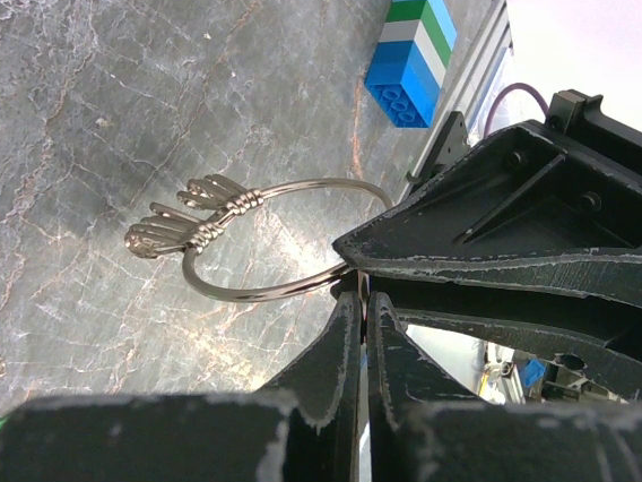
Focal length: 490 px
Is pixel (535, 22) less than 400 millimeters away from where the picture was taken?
No.
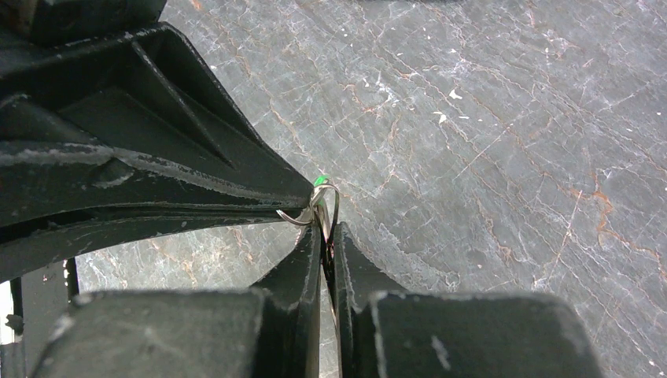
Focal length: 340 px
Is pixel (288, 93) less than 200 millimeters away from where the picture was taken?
No.
